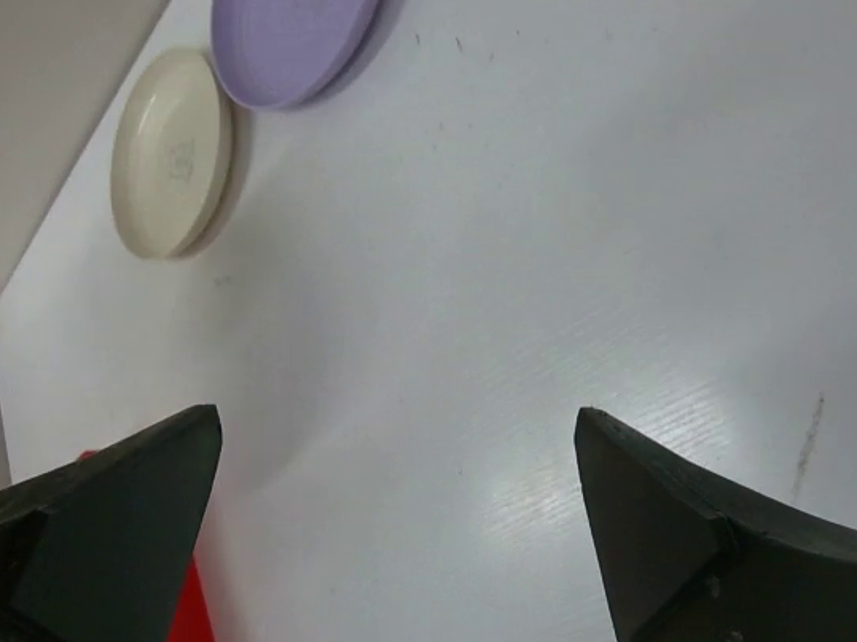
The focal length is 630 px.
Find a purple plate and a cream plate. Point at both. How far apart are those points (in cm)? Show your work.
Purple plate: at (289, 23), depth ≈ 50.1 cm
Cream plate: at (172, 142), depth ≈ 60.3 cm
Offset across the image ≈ 14.8 cm
Depth offset = 60.3 - 50.1 = 10.2 cm
Distance = sqrt(offset across the image^2 + depth offset^2) = sqrt(14.8^2 + 10.2^2) = 18.0 cm
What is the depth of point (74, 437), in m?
0.720
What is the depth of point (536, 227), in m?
0.351
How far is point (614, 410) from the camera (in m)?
0.318
